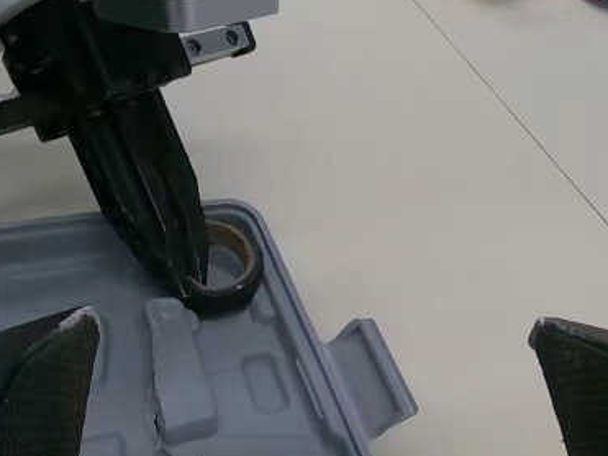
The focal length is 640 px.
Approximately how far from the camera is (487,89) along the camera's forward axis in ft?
1.436

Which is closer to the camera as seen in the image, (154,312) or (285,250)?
(154,312)

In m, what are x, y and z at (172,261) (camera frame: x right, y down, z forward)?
(-0.049, 0.013, 0.236)

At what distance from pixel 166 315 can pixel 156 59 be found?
0.091m

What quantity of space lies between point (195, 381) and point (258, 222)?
79 mm

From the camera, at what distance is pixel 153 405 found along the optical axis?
0.214 meters

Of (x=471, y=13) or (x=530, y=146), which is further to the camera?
(x=471, y=13)

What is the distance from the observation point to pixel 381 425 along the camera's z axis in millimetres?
213

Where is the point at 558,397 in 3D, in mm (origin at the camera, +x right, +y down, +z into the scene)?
(39, 26, 98)

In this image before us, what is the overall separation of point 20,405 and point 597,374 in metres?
0.073

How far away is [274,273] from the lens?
0.259 meters

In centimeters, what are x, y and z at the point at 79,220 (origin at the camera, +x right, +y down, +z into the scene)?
(-9.0, -0.3, 25.2)

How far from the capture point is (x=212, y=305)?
242 millimetres

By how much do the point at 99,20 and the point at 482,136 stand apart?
258mm

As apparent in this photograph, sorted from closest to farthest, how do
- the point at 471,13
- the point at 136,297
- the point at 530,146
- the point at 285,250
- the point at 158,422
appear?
1. the point at 158,422
2. the point at 136,297
3. the point at 285,250
4. the point at 530,146
5. the point at 471,13

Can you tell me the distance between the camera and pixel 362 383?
224mm

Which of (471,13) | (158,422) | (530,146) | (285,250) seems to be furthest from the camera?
(471,13)

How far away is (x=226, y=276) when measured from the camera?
0.844ft

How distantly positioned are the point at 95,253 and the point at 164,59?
0.276 ft

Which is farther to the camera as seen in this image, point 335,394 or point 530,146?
point 530,146

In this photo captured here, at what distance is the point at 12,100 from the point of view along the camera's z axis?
8.71 inches

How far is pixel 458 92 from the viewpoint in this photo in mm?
426

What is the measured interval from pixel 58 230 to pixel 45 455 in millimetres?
190
